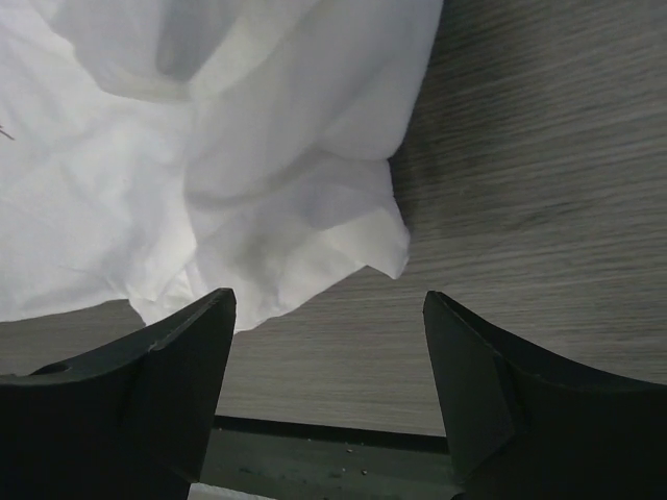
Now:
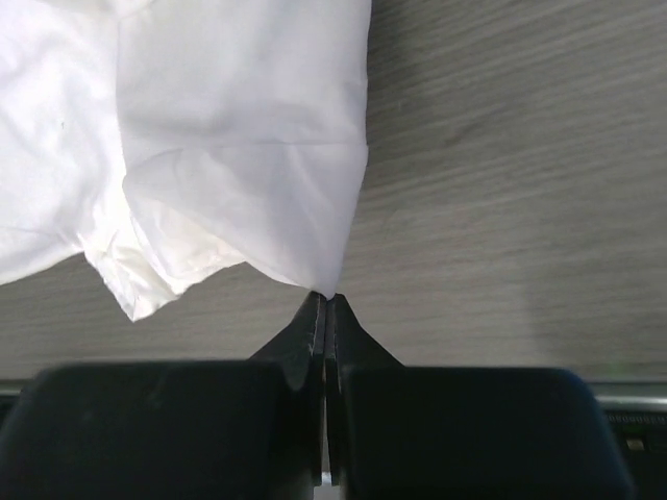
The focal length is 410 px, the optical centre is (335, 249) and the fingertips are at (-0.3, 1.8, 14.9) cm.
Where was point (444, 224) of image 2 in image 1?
[496, 300]
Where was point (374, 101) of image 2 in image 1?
[433, 185]
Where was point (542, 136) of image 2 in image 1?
[607, 230]
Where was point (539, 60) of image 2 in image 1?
[610, 161]
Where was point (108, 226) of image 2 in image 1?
[159, 276]
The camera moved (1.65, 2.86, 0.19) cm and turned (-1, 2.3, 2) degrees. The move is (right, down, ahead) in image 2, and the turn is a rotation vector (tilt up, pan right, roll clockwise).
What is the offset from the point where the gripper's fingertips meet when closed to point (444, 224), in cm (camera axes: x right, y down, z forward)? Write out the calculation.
In image 1: (496, 300)
Lens distortion: small
Without the rotation = (496, 300) rotated by (1, -2.3, -2) degrees = (479, 287)
Disparity in y = 287 - 224 = 63 px
Pixels from centre = 287 - 249 = 38 px
Depth = (focal length · move down - pixels from centre · move ahead) / disparity = (410 · 2.86 - 38 · 0.19) / 63 = (1172.6 - 7.22) / 63 = 1165.38 / 63 = 18.5 cm
Right of the camera = (x - centre x) · depth / focal length = (444 - 335) · 18.5 / 410 = 4.9 cm
Down from the camera = (y - centre y) · depth / focal length = (224 - 249) · 18.5 / 410 = -1.1 cm
From the fingertips = (right, down, depth) - fingertips = (4.9, -1.1, 18.5) - (-0.3, 1.8, 14.9) = (5.2, -2.9, 3.6) cm
Between the fingers? no
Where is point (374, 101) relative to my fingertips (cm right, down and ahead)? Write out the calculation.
In image 1: (433, 185)
Lens distortion: small
Without the rotation = (433, 185) rotated by (1, -2.3, -2) degrees = (414, 175)
Disparity in y = 175 - 101 = 74 px
Pixels from centre = 175 - 249 = -74 px
Depth = (focal length · move down - pixels from centre · move ahead) / disparity = (410 · 2.86 - (-74) · 0.19) / 74 = (1172.6 - (-14.06)) / 74 = 1186.66 / 74 = 16.0 cm
Right of the camera = (x - centre x) · depth / focal length = (374 - 335) · 16.0 / 410 = 1.5 cm
Down from the camera = (y - centre y) · depth / focal length = (101 - 249) · 16.0 / 410 = -5.8 cm
From the fingertips = (right, down, depth) - fingertips = (1.5, -5.8, 16.0) - (-0.3, 1.8, 14.9) = (1.8, -7.6, 1.1) cm
Between the fingers? no
